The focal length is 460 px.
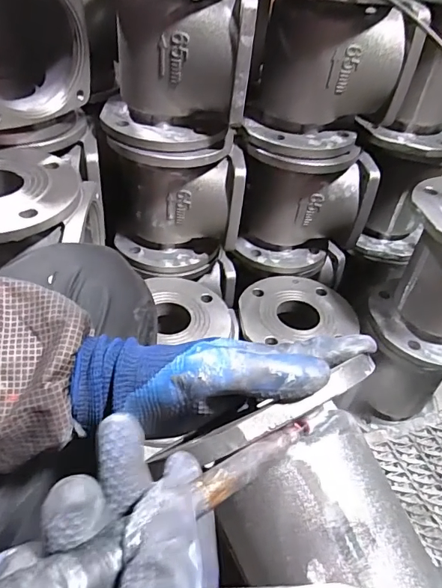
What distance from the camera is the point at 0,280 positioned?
28.1 cm

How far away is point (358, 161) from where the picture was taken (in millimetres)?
660

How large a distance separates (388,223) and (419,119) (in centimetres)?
18.1

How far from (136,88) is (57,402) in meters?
0.447

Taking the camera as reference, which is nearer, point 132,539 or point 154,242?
point 132,539

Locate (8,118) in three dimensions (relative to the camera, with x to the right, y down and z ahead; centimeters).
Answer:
(-23.9, -19.7, 51.4)

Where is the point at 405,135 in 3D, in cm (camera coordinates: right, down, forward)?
(26.5, -22.8, 65.7)

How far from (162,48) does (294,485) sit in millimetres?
478

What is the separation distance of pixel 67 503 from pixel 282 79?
60.8 centimetres

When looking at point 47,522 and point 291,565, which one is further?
point 291,565

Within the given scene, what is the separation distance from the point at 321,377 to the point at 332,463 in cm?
6.7

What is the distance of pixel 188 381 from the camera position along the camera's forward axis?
0.255 meters

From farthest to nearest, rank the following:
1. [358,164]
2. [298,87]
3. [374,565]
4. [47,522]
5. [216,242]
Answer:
[216,242], [358,164], [298,87], [374,565], [47,522]

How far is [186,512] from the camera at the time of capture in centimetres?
17.4

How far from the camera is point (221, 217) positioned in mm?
668

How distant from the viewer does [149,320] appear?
37.6cm

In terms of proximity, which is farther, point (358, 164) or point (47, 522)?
point (358, 164)

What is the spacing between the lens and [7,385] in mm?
259

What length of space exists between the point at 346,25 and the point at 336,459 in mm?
485

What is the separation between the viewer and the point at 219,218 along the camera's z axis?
2.195ft

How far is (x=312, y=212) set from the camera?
687 mm

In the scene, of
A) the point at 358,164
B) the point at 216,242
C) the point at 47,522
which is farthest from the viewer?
the point at 216,242

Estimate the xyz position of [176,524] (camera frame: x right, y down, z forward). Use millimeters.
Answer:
(-16, 85, 169)
